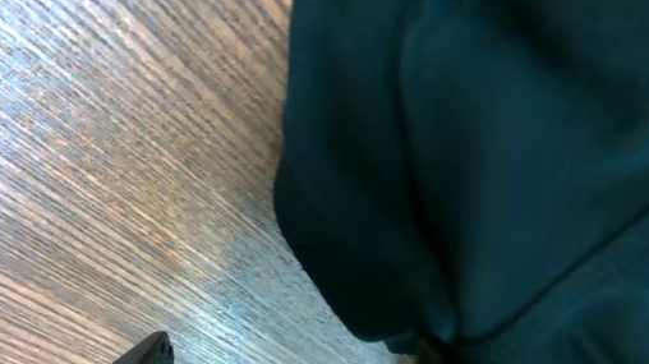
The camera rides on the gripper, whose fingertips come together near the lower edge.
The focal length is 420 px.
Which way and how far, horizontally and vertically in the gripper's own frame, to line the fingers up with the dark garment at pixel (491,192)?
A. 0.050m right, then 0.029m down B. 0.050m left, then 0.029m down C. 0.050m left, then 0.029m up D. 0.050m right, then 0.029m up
D

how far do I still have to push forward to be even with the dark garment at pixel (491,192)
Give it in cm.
2.6cm.

